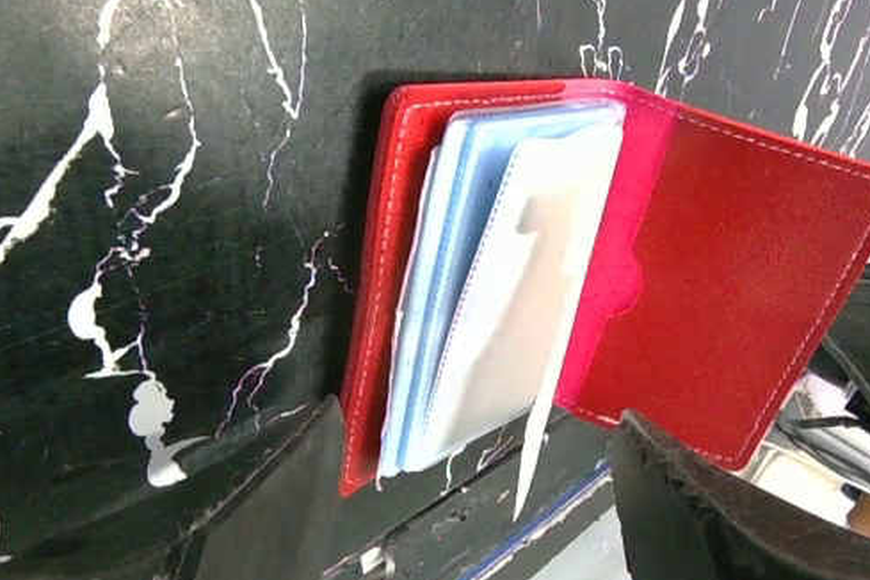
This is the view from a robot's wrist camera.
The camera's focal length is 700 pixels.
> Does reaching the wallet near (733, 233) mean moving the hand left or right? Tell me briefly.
Right, no doubt.
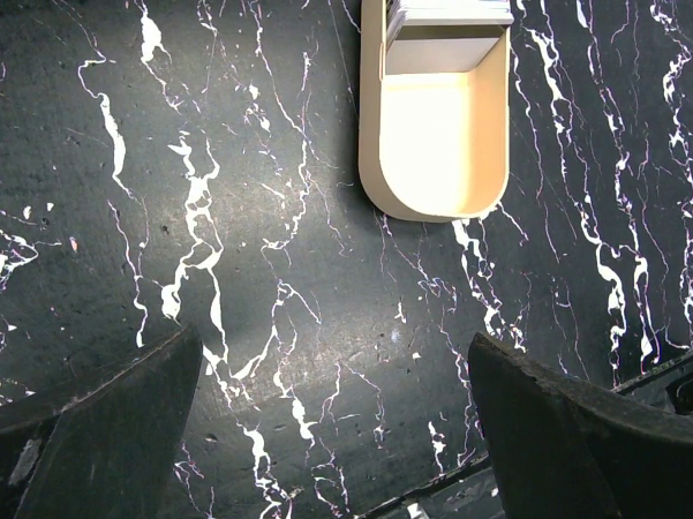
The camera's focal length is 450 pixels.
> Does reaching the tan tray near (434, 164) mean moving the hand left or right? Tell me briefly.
Right, no doubt.
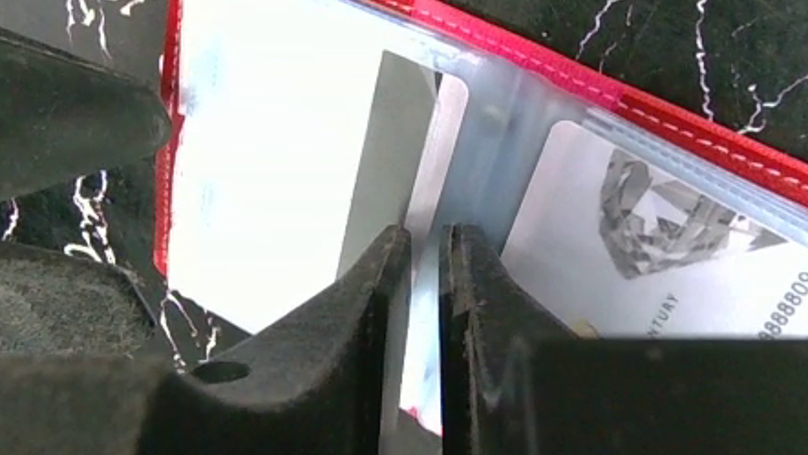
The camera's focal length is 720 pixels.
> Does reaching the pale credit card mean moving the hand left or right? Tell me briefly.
Right, no doubt.
